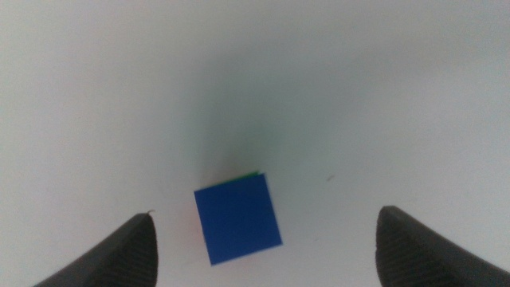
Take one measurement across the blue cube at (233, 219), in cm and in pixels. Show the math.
Real span ≈ 4.9 cm
Edge pixels: (203, 228), (272, 208)
Span in pixels = √((272 − 203)² + (228 − 208)²) = 72 px
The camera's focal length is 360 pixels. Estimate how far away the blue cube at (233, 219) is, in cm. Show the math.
Depth = focal length × real span ÷ span in pixels = 360 × 4.9 ÷ 72 = 24.5 cm
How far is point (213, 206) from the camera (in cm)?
24.5
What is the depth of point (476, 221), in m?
0.420
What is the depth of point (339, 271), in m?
0.387
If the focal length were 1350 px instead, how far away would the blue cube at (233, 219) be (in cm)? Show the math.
Depth = focal length × real span ÷ span in pixels = 1350 × 4.9 ÷ 72 = 91.9 cm
